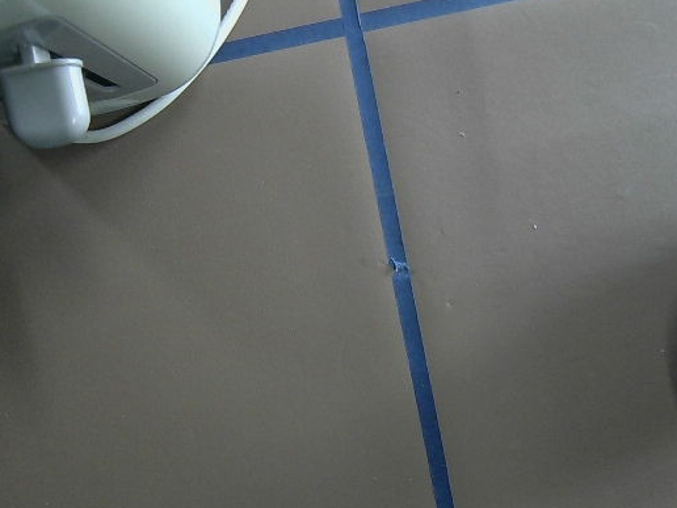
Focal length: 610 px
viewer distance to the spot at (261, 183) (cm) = 34
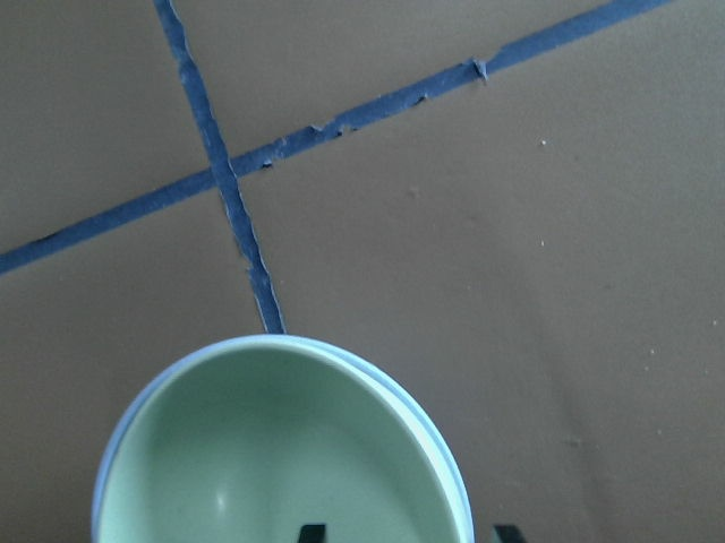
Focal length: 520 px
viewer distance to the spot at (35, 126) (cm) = 27
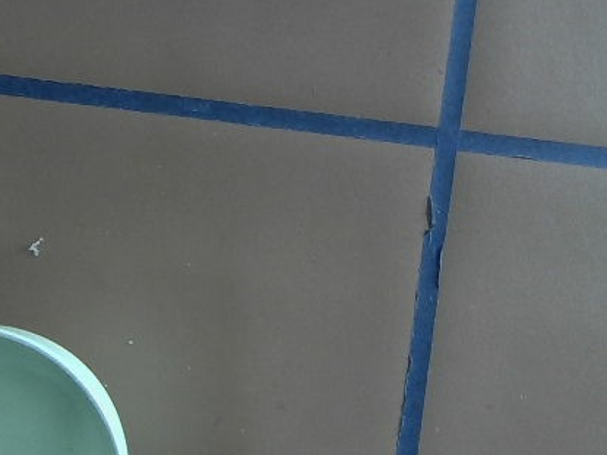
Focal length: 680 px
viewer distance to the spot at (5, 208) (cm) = 33
